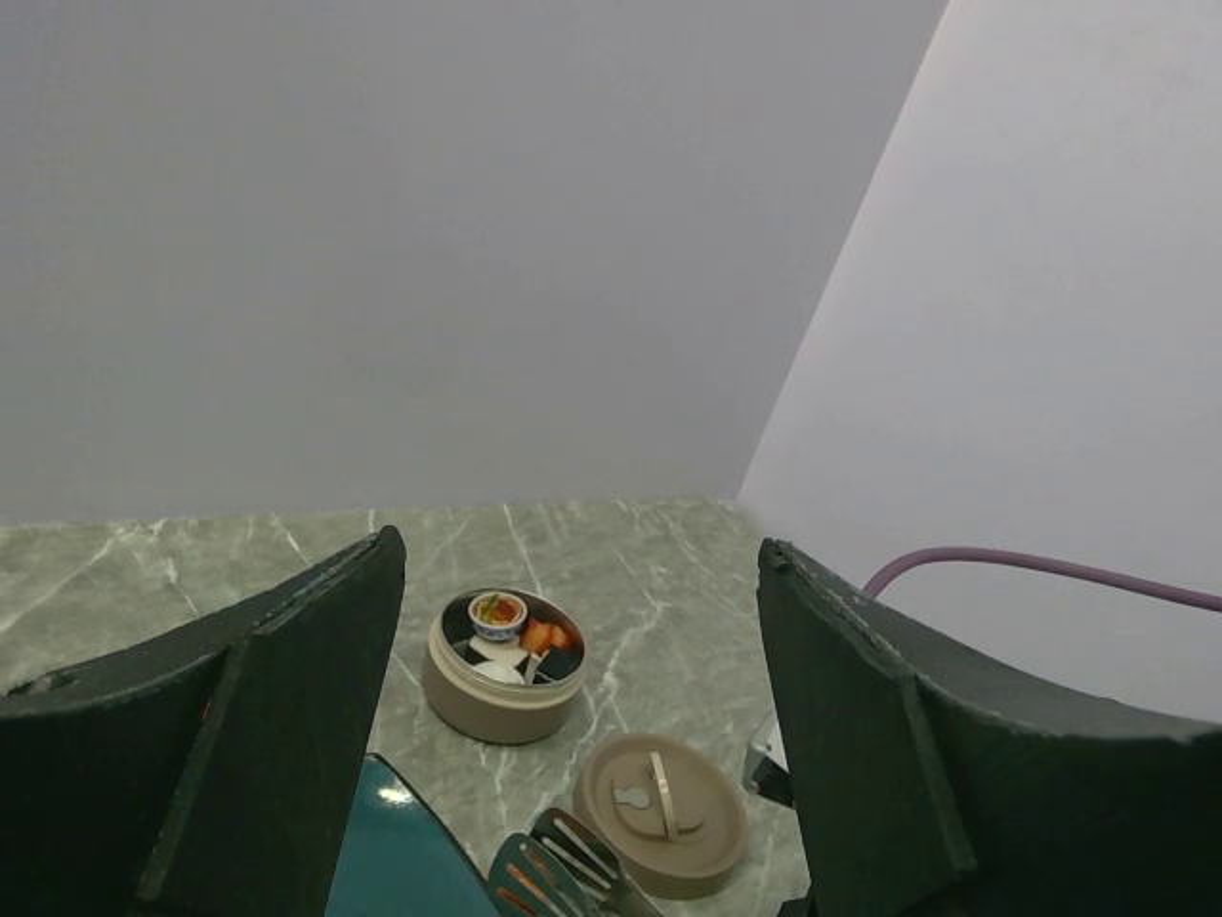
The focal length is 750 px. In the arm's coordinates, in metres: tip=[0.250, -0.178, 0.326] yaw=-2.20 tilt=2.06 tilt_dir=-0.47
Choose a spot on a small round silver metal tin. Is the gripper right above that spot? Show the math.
Small round silver metal tin: pixel (501, 705)
Where the gripper would land: below the picture
Gap right in the picture: about 0.014 m
Gap up in the picture: about 0.265 m
Picture right, in the arm's axes = (cos(yaw), sin(yaw)) = (cos(-2.20), sin(-2.20)) = (-0.589, -0.808)
Picture up, in the arm's axes = (-sin(yaw), cos(yaw)) = (0.808, -0.589)
Move = gap right * picture right + gap up * picture up = 0.014 * (-0.589, -0.808) + 0.265 * (0.808, -0.589) = (0.206, -0.167) m
New position = tip + move = (0.250, -0.178) + (0.206, -0.167) = (0.456, -0.345) m
Distance to move = sqrt(0.206^2 + (-0.167)^2) = 0.265 m
Lined up (within 0.02 m)? 0.265 >= 0.02, so no
